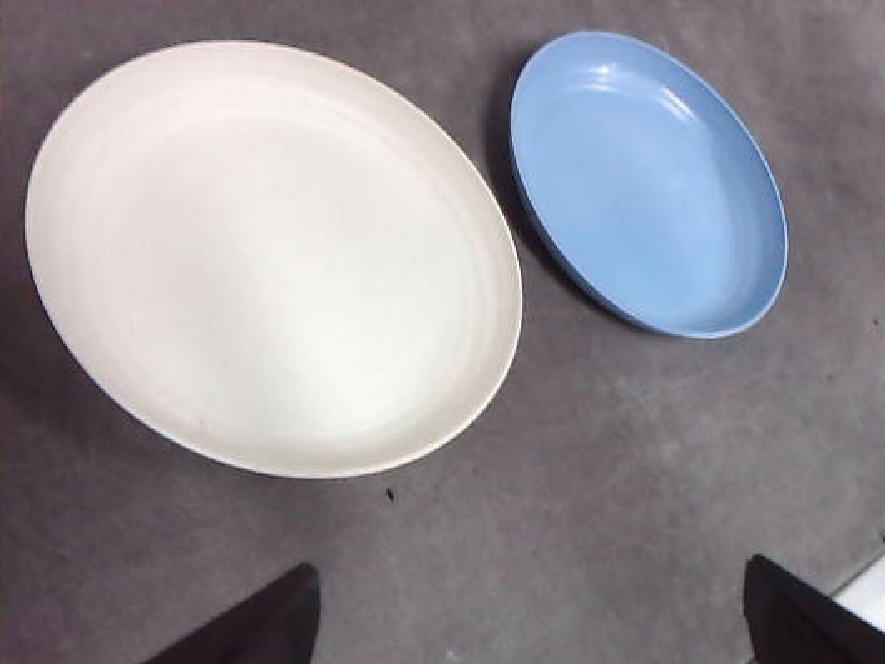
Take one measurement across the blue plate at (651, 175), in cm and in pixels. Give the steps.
Physical span ≈ 20.1 cm
Edges: (524, 66), (768, 310)
Span in the image = √((768 − 524)² + (310 − 66)²) = 345 px
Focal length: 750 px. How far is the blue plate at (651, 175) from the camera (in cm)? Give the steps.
Depth = focal length × physical span / span in the image = 750 × 20.1 / 345 = 43.7 cm
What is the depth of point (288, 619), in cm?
10.8
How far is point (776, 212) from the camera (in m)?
0.496
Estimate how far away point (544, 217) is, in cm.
41.4
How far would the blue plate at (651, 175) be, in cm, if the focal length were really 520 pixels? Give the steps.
Depth = focal length × physical span / span in the image = 520 × 20.1 / 345 = 30.3 cm
